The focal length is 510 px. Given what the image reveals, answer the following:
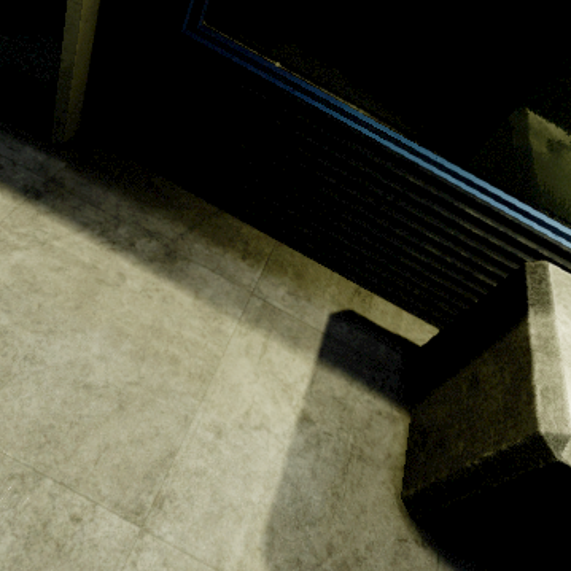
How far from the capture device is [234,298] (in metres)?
2.80

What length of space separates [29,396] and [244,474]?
3.14 ft

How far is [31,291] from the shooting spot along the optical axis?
7.68 ft

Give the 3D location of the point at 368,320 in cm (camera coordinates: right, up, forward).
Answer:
(48, -19, 312)

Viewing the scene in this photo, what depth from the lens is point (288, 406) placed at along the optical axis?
8.49 ft

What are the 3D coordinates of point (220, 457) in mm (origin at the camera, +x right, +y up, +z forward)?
(-290, -724, 2317)

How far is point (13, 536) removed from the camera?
6.12 ft

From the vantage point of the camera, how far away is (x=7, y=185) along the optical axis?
2586 millimetres

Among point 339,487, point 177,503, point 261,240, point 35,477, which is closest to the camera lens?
point 35,477

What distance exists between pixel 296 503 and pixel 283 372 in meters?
0.59

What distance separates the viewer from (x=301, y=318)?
292cm

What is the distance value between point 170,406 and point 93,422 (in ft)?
1.10

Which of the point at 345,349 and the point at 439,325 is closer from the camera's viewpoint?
the point at 345,349

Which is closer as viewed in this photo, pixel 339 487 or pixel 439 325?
pixel 339 487

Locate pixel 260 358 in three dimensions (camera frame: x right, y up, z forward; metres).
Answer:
(-0.14, -0.36, 2.67)

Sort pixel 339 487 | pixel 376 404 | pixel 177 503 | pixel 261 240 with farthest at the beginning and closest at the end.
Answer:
pixel 261 240, pixel 376 404, pixel 339 487, pixel 177 503

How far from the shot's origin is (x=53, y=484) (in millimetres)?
1995

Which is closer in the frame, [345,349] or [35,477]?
[35,477]

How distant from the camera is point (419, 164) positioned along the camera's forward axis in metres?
2.53

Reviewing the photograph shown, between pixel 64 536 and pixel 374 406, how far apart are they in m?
1.55

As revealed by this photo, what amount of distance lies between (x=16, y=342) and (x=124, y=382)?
1.62 ft

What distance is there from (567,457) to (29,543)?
1.86m

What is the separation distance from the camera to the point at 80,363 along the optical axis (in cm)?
227
